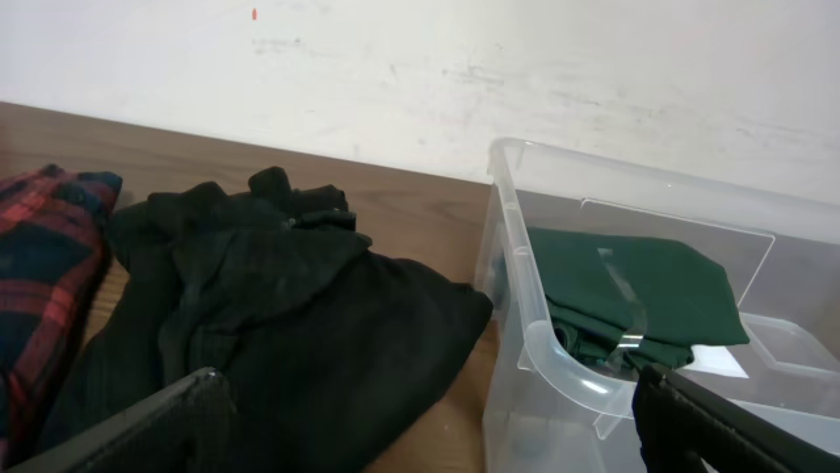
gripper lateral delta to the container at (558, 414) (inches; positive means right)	2.3
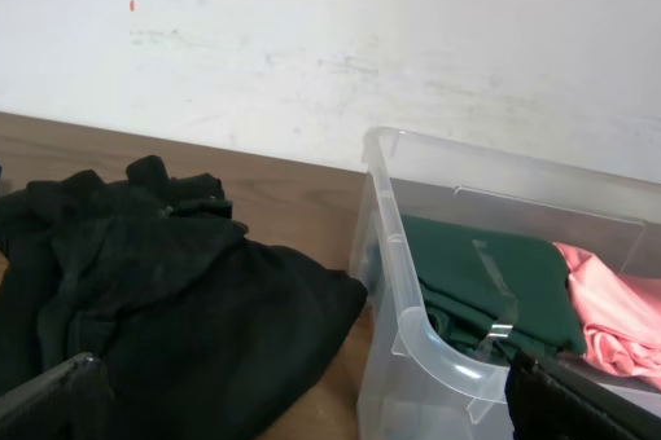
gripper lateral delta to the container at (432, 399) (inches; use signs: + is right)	2.3
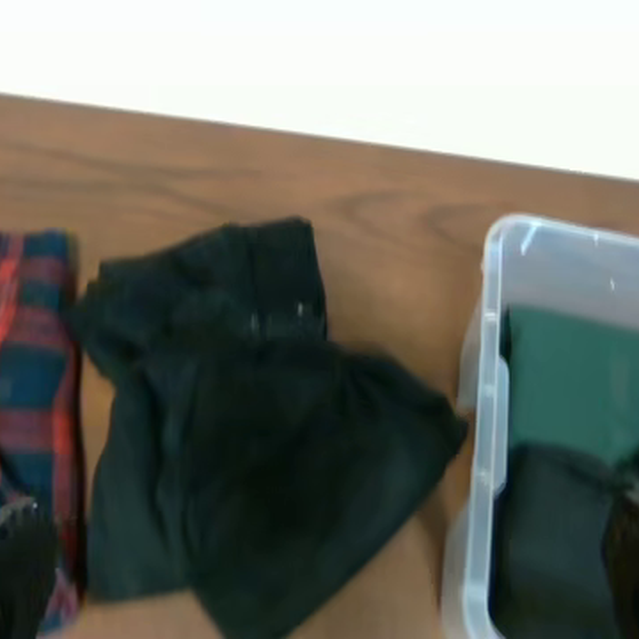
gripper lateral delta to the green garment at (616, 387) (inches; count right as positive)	8.2
